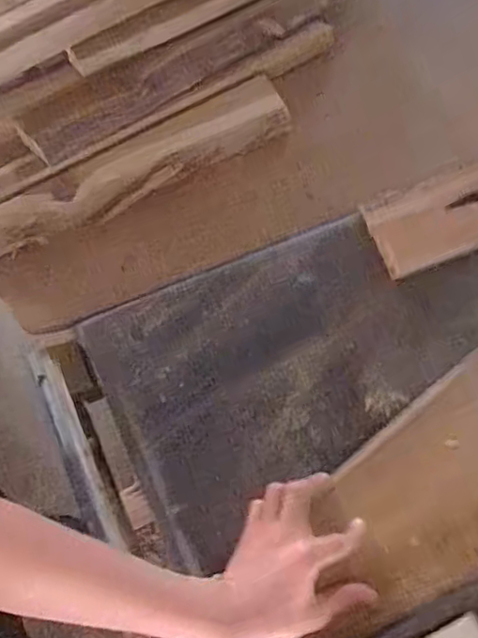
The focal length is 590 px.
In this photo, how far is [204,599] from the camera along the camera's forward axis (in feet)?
1.568

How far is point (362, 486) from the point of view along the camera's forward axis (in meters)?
0.566

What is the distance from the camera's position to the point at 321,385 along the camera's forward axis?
63.7 centimetres

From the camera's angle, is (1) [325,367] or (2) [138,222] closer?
(1) [325,367]

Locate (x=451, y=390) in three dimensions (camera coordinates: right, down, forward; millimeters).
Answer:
(215, 73, 604)

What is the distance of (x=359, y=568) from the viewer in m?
0.538

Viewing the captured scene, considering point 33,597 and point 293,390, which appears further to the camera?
point 293,390

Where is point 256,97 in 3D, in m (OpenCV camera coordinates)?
(0.022, -0.278, 0.755)

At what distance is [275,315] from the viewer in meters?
0.661

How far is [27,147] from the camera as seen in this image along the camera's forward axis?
70.8 centimetres

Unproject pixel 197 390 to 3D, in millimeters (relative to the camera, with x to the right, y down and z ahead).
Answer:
(-44, 77, 629)

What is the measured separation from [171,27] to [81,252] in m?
0.304

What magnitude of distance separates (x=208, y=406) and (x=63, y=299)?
0.230 meters

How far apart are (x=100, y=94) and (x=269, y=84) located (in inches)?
8.41

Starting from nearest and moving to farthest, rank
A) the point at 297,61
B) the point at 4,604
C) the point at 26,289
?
the point at 4,604
the point at 26,289
the point at 297,61

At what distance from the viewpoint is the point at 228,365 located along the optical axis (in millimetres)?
638

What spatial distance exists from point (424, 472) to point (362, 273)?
22.7cm

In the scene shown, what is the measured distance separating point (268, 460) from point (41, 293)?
0.334 metres

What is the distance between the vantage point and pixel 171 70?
0.737 meters

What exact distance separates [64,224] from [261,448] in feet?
1.115

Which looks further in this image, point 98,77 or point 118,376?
point 98,77

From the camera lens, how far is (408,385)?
64.0 centimetres

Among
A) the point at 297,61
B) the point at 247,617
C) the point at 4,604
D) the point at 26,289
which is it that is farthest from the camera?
the point at 297,61
